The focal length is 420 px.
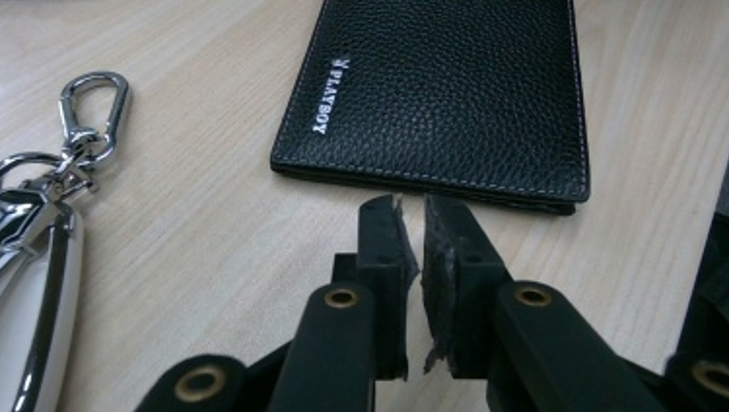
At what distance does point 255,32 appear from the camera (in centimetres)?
17.8

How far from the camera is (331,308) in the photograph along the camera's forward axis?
0.063m

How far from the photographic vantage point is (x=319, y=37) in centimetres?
15.9

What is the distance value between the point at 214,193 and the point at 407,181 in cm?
6.2

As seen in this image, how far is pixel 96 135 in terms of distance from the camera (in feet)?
0.459

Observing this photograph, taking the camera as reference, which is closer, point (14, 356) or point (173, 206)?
point (14, 356)

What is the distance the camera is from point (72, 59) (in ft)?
0.543

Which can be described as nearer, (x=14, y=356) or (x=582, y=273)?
(x=14, y=356)

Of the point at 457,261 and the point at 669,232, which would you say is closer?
the point at 457,261

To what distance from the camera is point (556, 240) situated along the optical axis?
0.130 m

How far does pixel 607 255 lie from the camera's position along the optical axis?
0.418 ft

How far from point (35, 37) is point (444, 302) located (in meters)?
0.194

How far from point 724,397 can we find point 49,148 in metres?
0.182

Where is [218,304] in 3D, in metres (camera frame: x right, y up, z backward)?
(-0.040, -0.027, -0.118)

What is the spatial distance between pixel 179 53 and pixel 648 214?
183 millimetres

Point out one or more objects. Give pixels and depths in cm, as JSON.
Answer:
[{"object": "black leather wallet", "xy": [442, 74], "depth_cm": 14.9}, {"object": "carabiner clip", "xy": [119, 111], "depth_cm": 14.7}]

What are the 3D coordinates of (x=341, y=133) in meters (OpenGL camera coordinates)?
(-0.007, 0.023, -0.135)

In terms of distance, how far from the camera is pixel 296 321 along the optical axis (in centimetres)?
11.5
